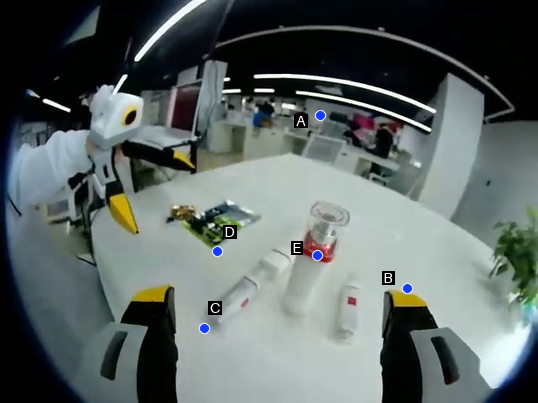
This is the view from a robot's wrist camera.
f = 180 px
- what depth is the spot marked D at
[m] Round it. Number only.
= 0.31
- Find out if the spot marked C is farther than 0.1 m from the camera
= Yes.
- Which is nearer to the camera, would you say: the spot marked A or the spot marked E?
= spot marked E
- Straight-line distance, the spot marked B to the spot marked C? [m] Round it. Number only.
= 0.39
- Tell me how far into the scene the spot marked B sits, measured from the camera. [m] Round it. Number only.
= 0.28
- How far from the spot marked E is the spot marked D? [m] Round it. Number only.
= 0.21
